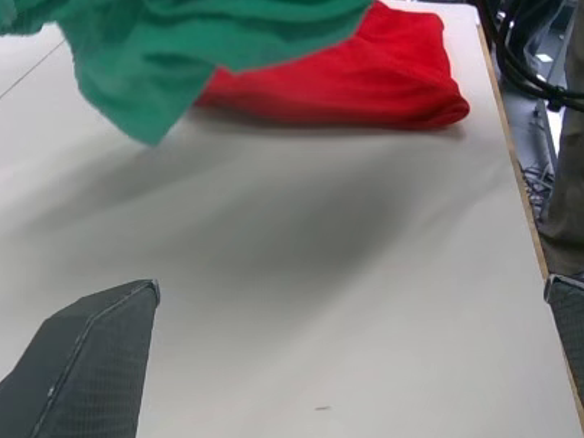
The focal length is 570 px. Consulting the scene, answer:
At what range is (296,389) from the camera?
245 millimetres

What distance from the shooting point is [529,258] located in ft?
1.085

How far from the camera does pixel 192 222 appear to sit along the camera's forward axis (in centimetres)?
33.9

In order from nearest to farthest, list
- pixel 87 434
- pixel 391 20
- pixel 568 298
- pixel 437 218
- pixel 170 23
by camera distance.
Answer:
pixel 87 434, pixel 568 298, pixel 170 23, pixel 437 218, pixel 391 20

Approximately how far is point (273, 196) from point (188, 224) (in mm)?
59

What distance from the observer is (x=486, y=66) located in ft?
1.763

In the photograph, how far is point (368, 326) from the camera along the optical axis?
0.917ft

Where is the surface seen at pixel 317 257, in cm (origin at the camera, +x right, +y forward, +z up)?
(1.4, 31.9, -2.2)

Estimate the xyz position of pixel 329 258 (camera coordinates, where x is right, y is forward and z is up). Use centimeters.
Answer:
(2.1, 31.8, -2.3)

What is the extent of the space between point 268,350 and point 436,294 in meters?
0.099

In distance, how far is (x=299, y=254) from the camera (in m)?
0.320

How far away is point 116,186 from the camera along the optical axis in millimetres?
365

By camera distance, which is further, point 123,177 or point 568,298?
point 123,177

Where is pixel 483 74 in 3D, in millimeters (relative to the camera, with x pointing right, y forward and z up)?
(176, 525, 133)

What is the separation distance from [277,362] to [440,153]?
228mm

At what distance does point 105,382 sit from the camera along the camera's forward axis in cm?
7.4

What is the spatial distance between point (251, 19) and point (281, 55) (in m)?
0.024

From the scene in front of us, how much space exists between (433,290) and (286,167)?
0.140m

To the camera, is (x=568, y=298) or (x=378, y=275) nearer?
(x=568, y=298)

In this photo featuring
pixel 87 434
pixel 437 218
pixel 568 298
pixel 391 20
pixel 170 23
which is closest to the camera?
pixel 87 434

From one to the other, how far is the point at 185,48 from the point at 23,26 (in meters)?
0.066

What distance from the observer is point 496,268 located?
0.321 meters

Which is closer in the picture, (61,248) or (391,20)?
(61,248)
